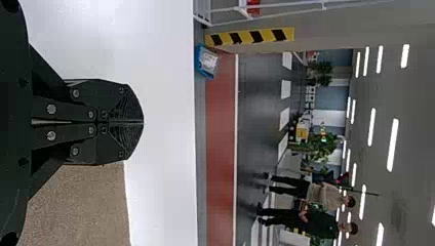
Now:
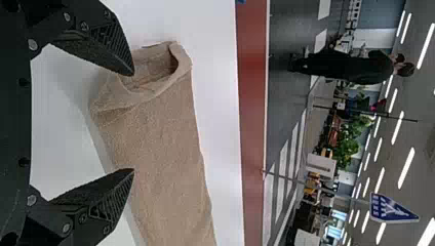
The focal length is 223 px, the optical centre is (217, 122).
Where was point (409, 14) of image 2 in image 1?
[354, 100]
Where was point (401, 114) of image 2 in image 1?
[363, 188]
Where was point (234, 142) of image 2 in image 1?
[189, 226]
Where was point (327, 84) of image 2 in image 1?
[293, 157]
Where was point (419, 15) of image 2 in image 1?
[361, 102]
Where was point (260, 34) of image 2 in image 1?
[229, 107]
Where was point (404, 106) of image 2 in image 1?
[365, 179]
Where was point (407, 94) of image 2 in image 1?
[366, 169]
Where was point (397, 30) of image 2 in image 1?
[347, 112]
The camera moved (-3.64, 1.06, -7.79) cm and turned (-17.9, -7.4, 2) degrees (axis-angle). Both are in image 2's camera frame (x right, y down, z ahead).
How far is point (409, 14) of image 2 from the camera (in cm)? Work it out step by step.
Same point in image 1: (354, 100)
Lens distortion: small
With the camera's turn undone = (354, 100) rotated by (17.9, 7.4, -2) degrees = (411, 12)
Shift in x = 411 - 409 = 2 px, too small to triangulate
Depth ~ 933.8 cm
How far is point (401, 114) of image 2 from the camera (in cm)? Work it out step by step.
Same point in image 1: (363, 188)
Lens distortion: small
With the camera's turn undone = (363, 188) rotated by (17.9, 7.4, -2) degrees = (402, 113)
Shift in x = 402 - 401 = 1 px, too small to triangulate
Depth ~ 738.8 cm
